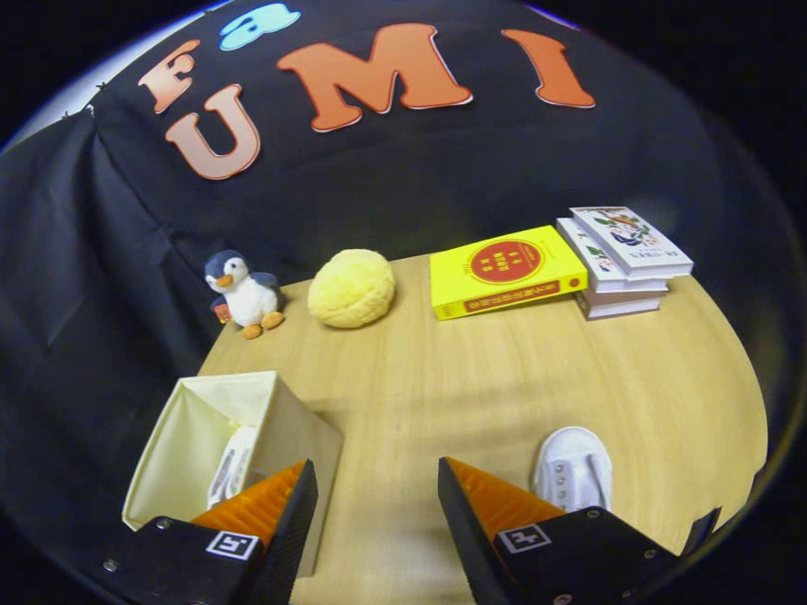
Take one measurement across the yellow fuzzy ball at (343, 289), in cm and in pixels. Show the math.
Real size ≈ 15.2 cm
Edge pixels: (308, 289), (395, 289)
Size in pixels = 395 - 308 = 87 px
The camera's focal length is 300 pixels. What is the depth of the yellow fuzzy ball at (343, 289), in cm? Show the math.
Distance from the camera = focal length × real size / size in pixels = 300 × 15.2 / 87 = 52.4 cm
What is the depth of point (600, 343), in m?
0.350
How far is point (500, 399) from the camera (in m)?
0.358
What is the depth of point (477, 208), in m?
0.588
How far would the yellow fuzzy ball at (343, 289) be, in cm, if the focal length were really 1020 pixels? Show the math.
Distance from the camera = focal length × real size / size in pixels = 1020 × 15.2 / 87 = 178.2 cm
